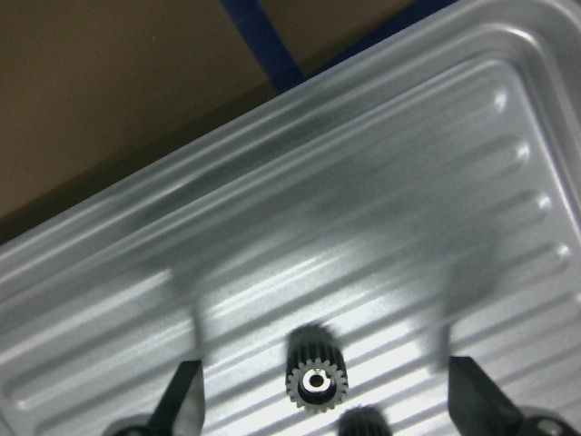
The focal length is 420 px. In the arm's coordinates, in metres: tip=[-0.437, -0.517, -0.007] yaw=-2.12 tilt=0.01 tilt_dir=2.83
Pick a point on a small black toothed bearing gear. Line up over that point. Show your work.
Small black toothed bearing gear: pixel (315, 379)
Spot straight below the gripper: (323, 370)
Offset right in the picture ~ -0.003 m
Offset up in the picture ~ 0.002 m
Picture right, in the arm's axes = (cos(yaw), sin(yaw)) = (cos(-2.12), sin(-2.12)) = (-0.522, -0.853)
Picture up, in the arm's axes = (-sin(yaw), cos(yaw)) = (0.853, -0.522)
Move = offset right * picture right + offset up * picture up = -0.003 * (-0.522, -0.853) + 0.002 * (0.853, -0.522) = (0.003, 0.002) m
New position = tip + move = (-0.437, -0.517) + (0.003, 0.002) = (-0.434, -0.515) m
Distance to move = sqrt(0.003**2 + 0.002**2) = 0.004 m
Already lined up (within 0.02 m)? 0.004 < 0.02, so yes
